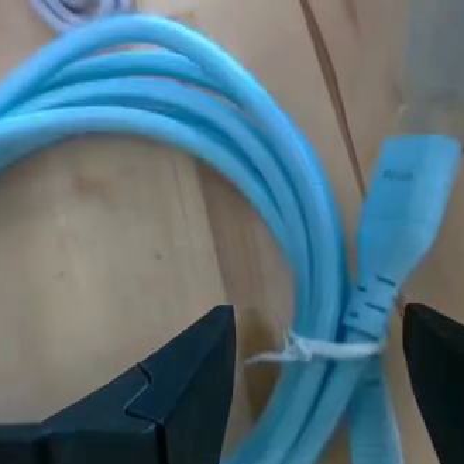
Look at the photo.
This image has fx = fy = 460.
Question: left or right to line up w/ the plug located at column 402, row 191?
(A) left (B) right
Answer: B

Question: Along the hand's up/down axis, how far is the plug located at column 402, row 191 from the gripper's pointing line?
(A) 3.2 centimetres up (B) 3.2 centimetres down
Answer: A

